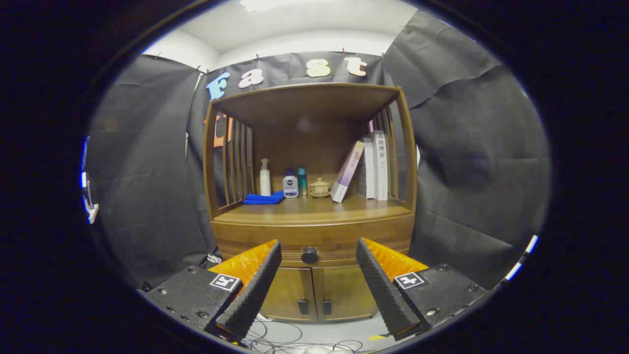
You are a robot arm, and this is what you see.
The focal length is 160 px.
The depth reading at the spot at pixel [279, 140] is 68.7cm.
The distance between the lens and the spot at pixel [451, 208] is 61.6cm.
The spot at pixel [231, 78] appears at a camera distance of 95.7cm.
